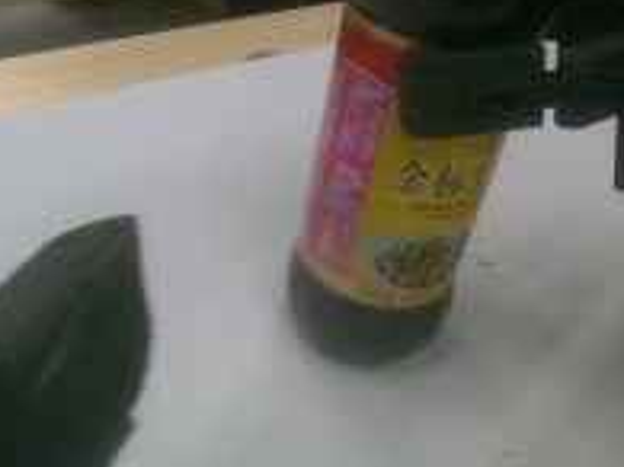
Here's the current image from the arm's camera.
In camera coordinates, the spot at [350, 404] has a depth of 257 millimetres.
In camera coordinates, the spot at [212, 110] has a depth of 410 millimetres.
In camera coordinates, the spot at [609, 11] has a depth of 222 millimetres.
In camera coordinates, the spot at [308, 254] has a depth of 253 millimetres.
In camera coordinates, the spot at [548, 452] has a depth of 253 millimetres.
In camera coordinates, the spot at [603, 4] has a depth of 223 millimetres.
